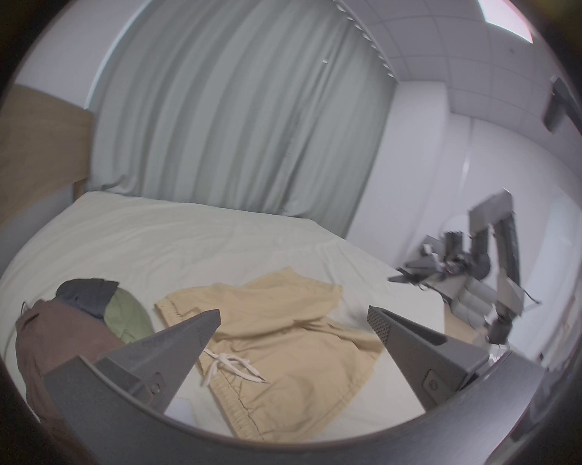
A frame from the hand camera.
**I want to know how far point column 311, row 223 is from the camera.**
Estimated at 1.57 meters.

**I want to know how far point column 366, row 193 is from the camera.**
Estimated at 2.07 meters.

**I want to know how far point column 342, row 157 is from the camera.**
Estimated at 1.60 meters.

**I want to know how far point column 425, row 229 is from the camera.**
Estimated at 1.86 meters.

